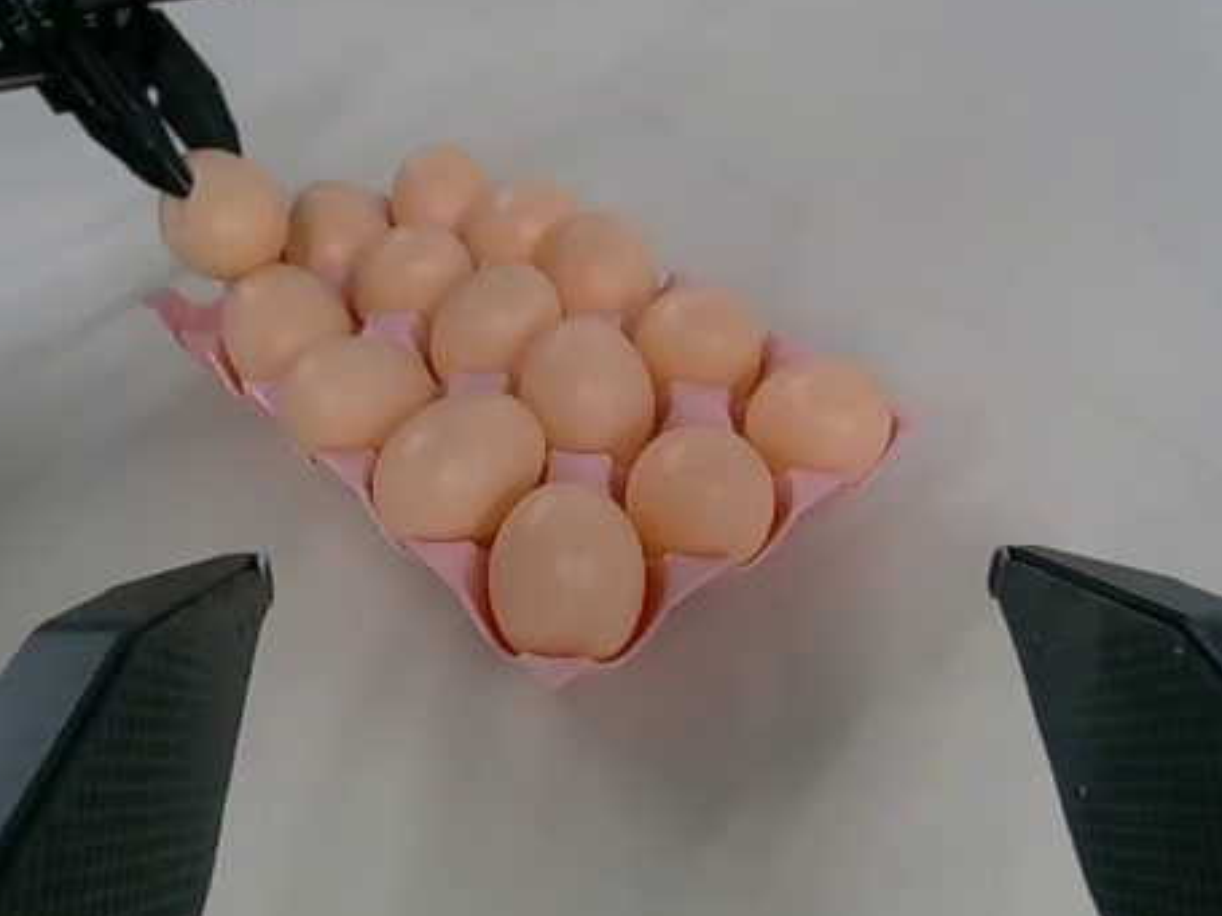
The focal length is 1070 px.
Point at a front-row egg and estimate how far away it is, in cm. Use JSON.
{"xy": [465, 460], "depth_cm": 27.9}
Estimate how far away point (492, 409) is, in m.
0.290
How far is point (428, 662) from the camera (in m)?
0.289
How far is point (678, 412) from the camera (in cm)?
31.1
